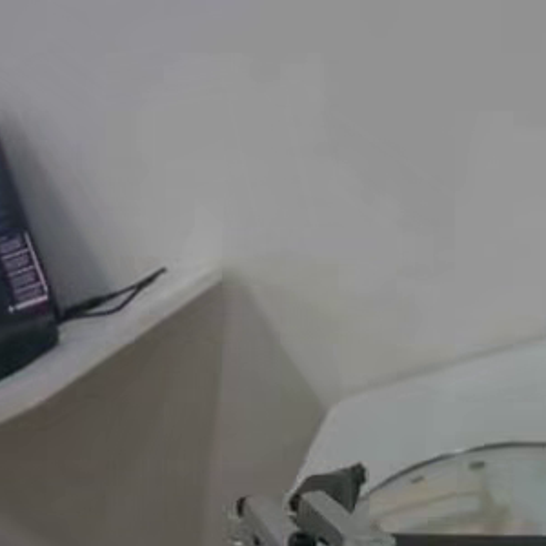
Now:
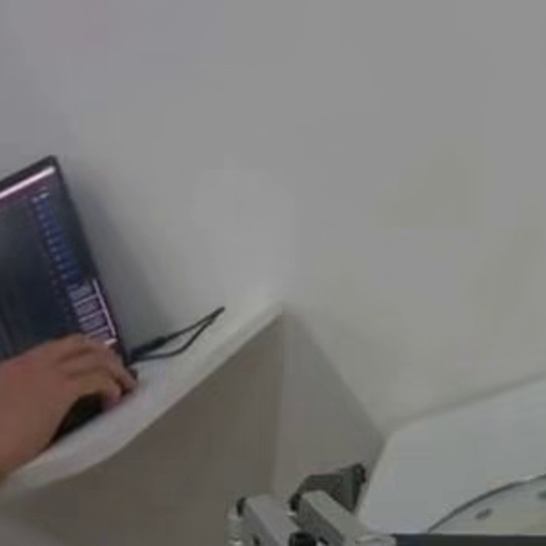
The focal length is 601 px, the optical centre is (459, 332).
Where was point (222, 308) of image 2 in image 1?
[163, 269]
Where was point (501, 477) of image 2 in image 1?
[435, 449]
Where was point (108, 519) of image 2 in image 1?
[35, 483]
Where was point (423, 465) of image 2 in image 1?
[360, 435]
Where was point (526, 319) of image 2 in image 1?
[471, 296]
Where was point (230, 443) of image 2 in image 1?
[166, 409]
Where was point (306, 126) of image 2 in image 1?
[255, 87]
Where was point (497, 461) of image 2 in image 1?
[433, 433]
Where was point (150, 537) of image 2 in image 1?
[79, 503]
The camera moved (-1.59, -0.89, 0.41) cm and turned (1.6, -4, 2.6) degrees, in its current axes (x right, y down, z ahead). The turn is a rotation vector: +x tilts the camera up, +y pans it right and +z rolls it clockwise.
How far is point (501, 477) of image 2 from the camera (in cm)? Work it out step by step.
In image 1: (435, 449)
Lens distortion: small
Corrected for the turn = (435, 449) rotated by (-1.6, 4, -2.6) degrees = (483, 467)
Shift in x = 483 - 501 = -18 px
Pixels from centre = 483 - 459 = 24 px
Depth = (focal length · move right - pixels from centre · move ahead) / shift = (601 · (-1.59) - 24 · 0.41) / (-18) = (-955.59 - 9.84) / (-18) = -965.43 / (-18) = 53.6 cm
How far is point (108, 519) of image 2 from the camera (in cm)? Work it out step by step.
In image 1: (35, 483)
Lens distortion: too large to triangulate
Depth ≈ 82.3 cm
